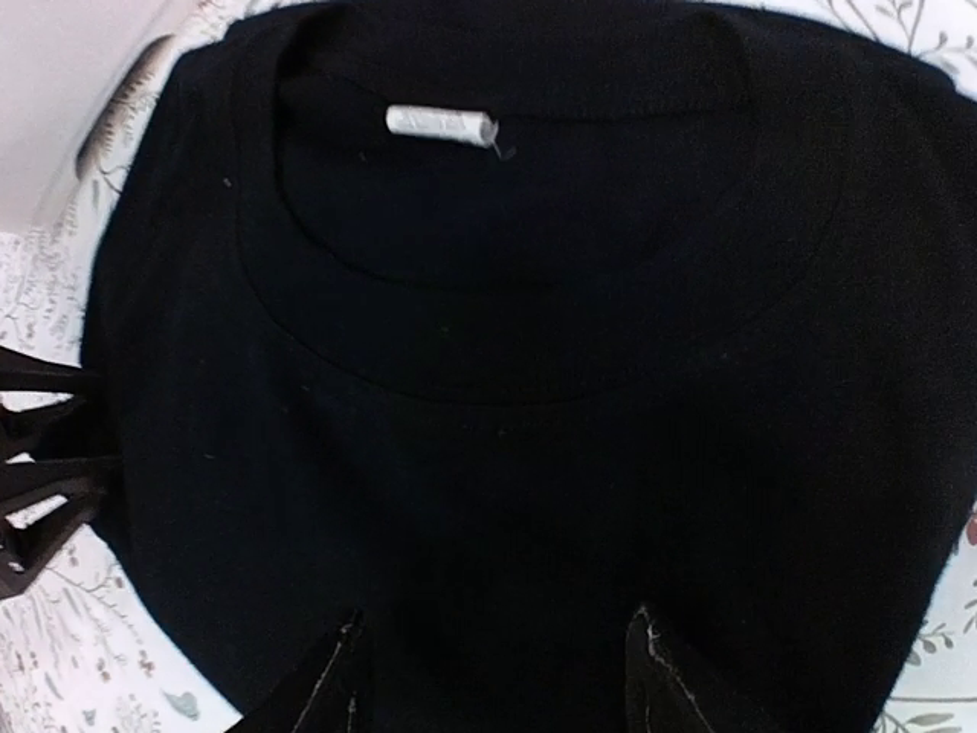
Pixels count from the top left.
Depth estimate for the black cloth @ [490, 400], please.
Approximately 10.9 centimetres

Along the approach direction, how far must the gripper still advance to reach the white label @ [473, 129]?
Approximately 6.8 centimetres

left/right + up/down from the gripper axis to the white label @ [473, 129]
Left 0.5 centimetres, then up 8.8 centimetres

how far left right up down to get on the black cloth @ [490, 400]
Left 0.1 centimetres, then up 3.4 centimetres

